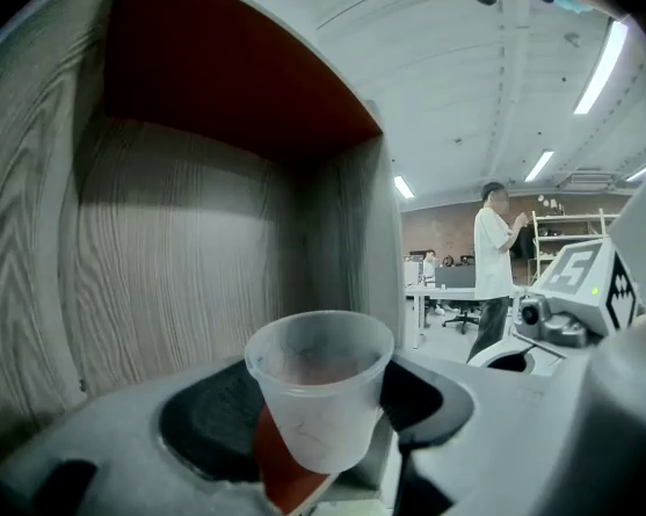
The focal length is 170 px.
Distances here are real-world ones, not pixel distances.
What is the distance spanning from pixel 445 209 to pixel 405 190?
1.686 m

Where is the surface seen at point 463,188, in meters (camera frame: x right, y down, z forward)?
(3.509, -1.786, 3.635)

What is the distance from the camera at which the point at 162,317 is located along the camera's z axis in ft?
0.353

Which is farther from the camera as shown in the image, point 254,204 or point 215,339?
point 254,204

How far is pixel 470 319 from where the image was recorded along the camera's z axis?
237.3 cm

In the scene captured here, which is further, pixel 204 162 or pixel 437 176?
pixel 437 176

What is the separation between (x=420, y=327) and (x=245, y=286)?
3.116 meters

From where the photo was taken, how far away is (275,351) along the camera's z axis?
10.3 cm

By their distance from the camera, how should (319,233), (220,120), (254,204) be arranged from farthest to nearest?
(319,233), (254,204), (220,120)

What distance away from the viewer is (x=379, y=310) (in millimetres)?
182

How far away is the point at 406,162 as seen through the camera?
9.475ft

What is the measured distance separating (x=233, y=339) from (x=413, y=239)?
203.65 inches

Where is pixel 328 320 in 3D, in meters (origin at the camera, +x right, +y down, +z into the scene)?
(0.004, 0.042, 0.114)

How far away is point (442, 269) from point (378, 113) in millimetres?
2148

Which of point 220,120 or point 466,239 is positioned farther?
point 466,239

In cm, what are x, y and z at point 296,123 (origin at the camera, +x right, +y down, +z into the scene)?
(-2.6, -13.9, 15.6)

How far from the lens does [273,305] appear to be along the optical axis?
0.648 feet

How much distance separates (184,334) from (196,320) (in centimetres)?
1.6

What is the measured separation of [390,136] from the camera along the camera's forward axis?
220.6 centimetres

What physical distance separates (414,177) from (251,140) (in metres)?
4.181

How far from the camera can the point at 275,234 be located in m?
0.211

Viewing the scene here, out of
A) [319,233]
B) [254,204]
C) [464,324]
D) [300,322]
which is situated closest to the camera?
[300,322]

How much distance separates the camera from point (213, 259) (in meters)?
0.151
